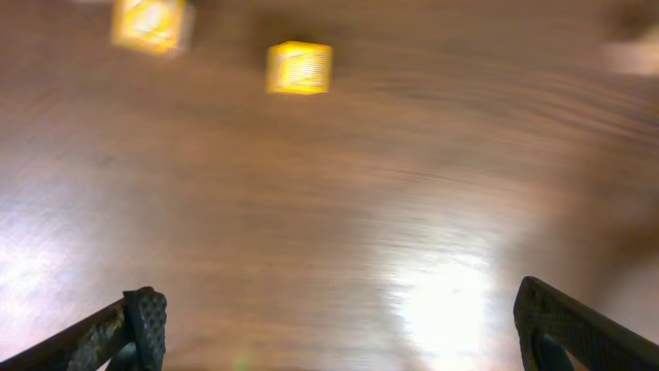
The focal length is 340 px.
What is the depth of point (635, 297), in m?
0.379
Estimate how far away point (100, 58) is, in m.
0.233
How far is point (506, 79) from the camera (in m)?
0.282
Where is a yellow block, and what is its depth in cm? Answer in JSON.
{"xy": [299, 60], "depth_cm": 22.7}
